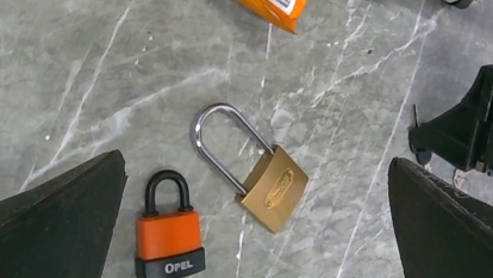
> Suppose the brass padlock at pixel (x=270, y=191) stays put and the orange padlock at pixel (x=170, y=249) gets nudged away from it. Seen from the camera, does the orange padlock at pixel (x=170, y=249) slide left or right?
left
> An arrow drawn on the photo from the orange padlock at pixel (x=170, y=249) to the brass padlock at pixel (x=270, y=191) points which way horizontally, right or left?
right
